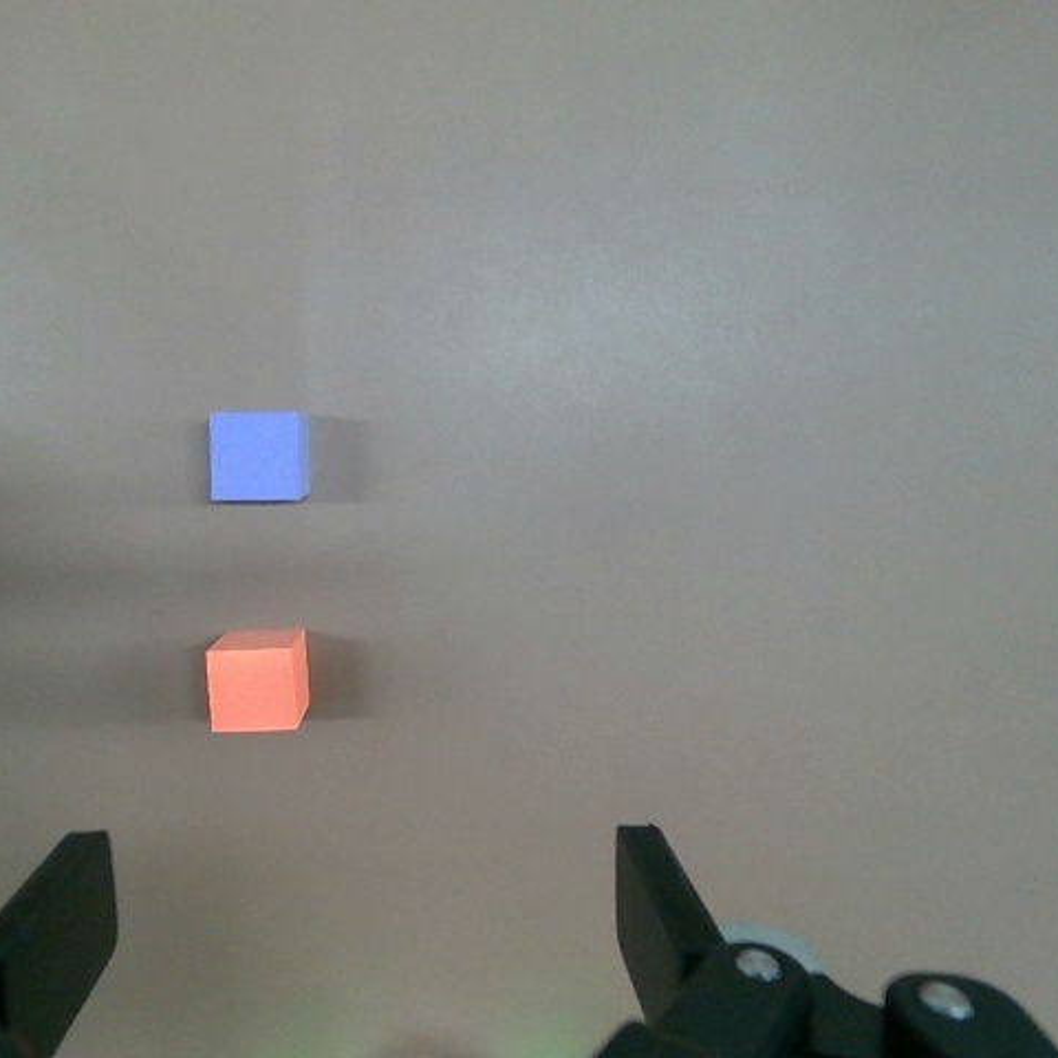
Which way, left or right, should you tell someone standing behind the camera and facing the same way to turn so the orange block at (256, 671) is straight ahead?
left

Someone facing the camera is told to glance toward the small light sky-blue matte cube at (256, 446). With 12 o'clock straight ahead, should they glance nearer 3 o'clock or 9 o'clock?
3 o'clock

